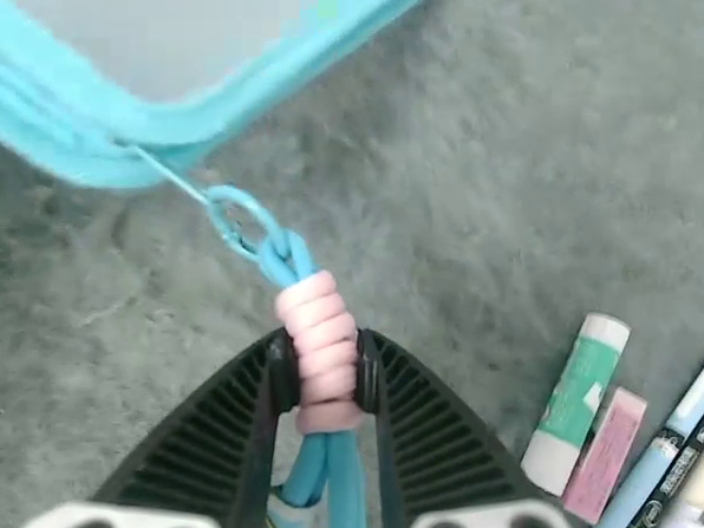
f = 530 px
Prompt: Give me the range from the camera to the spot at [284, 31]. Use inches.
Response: 9.8 in

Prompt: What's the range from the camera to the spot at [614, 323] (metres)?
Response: 0.239 m

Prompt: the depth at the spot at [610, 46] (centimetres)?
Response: 27.8 cm

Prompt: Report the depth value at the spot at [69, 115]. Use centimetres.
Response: 16.0 cm

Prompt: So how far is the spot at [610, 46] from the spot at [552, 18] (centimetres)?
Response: 3.5 cm

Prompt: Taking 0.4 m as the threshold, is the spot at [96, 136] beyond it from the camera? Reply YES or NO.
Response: NO

